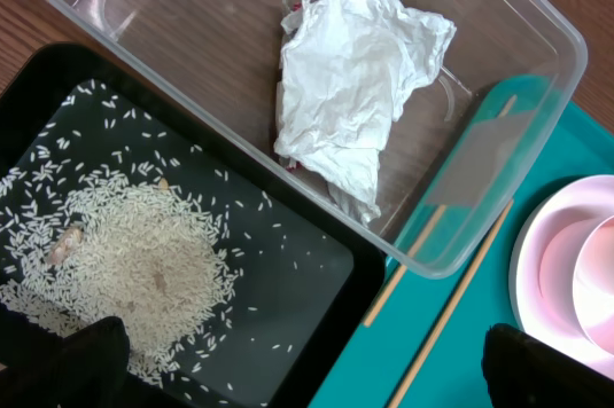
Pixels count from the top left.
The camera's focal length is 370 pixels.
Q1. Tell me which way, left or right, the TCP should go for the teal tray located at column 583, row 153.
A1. right

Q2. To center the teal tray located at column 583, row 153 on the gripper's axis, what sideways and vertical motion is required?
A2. right by 259 millimeters, then down by 34 millimeters

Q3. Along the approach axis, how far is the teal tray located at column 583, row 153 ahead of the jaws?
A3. about 264 millimeters

